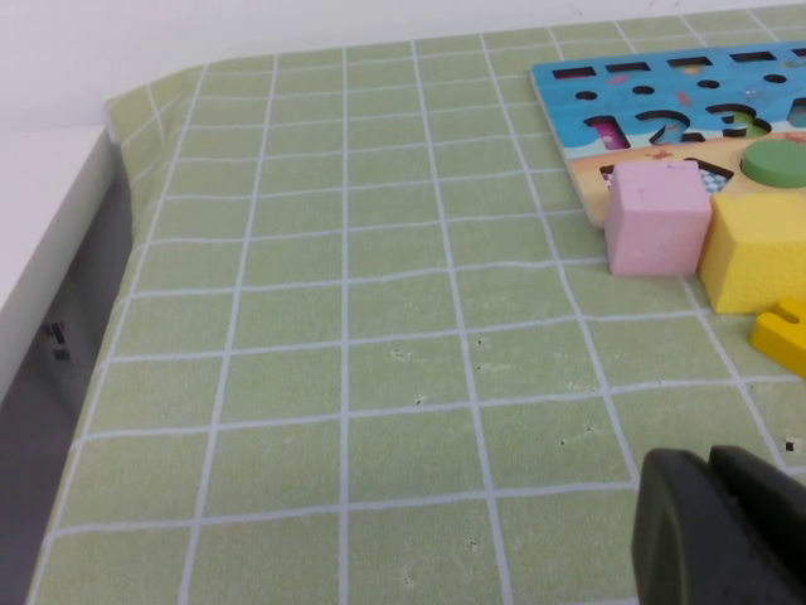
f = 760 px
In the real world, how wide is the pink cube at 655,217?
4.4 centimetres
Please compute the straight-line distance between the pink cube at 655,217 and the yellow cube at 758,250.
4.2 centimetres
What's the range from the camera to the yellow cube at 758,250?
30.3 centimetres
